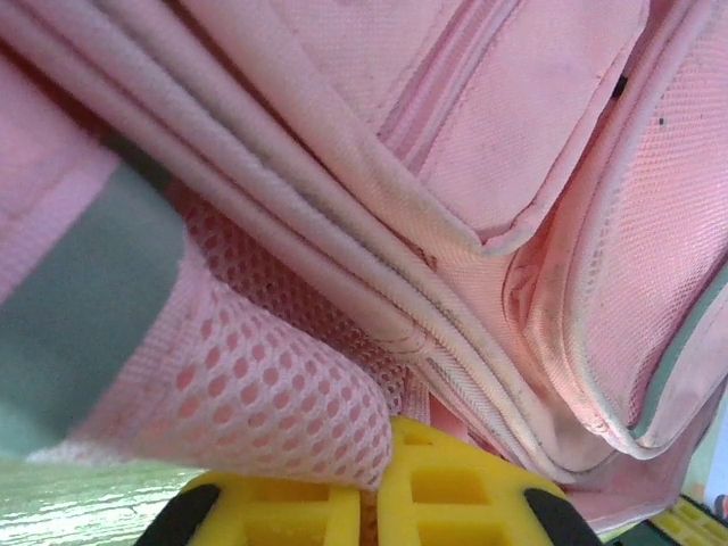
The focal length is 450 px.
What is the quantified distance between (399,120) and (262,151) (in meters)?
0.026

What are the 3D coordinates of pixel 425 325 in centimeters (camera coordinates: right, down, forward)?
(1.2, 1.0, 8.4)

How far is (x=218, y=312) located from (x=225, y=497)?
2.8 centimetres

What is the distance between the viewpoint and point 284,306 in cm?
8.1

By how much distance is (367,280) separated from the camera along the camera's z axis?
0.075 meters

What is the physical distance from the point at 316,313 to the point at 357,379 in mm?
22

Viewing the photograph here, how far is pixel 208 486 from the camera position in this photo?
64 mm

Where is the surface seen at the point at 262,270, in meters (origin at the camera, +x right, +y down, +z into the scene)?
(-0.018, 0.000, 0.077)

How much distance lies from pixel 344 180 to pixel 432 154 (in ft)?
0.065

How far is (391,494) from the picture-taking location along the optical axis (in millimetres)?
62

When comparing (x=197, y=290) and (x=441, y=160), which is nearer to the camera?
(x=197, y=290)

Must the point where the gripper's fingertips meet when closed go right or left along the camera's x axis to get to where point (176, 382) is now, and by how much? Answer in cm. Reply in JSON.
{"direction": "left", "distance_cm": 2.1}

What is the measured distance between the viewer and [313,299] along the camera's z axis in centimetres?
8.3

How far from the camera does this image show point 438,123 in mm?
77

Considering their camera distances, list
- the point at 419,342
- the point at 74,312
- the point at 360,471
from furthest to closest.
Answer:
the point at 419,342
the point at 360,471
the point at 74,312

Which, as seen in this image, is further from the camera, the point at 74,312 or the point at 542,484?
the point at 542,484

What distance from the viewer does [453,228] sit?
79mm

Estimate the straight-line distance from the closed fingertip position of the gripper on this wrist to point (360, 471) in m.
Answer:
0.031

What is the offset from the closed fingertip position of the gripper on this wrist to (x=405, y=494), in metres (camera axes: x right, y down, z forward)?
(0.005, 0.001, -0.033)

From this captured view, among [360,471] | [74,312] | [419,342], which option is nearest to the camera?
[74,312]

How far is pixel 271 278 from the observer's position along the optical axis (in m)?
0.078

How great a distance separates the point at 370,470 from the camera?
0.210ft

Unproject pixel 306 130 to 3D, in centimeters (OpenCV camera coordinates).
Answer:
(-0.8, -1.9, 6.0)

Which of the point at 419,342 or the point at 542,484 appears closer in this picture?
the point at 542,484

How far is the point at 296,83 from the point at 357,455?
0.051 meters

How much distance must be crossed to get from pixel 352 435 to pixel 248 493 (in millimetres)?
17
